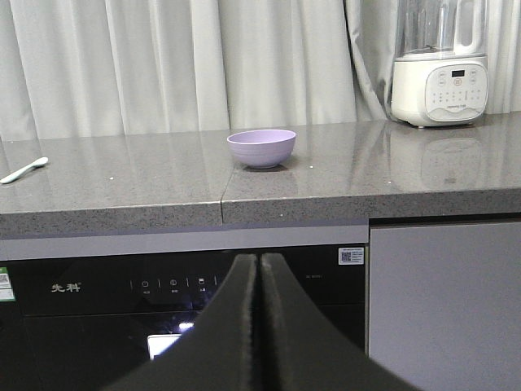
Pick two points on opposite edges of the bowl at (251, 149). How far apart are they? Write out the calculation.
True size ≈ 11.8 cm
Edge pixels: (229, 149), (292, 149)
Size in the image = 292 − 229 = 63 px
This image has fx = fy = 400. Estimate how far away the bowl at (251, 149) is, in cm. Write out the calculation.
Distance from the camera = focal length × true size / size in the image = 400 × 11.8 / 63 = 74.9 cm
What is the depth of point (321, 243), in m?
0.650
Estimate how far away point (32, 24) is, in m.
1.167
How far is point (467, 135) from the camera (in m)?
0.930
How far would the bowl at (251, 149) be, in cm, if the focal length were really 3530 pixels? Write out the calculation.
Distance from the camera = focal length × true size / size in the image = 3530 × 11.8 / 63 = 661.2 cm
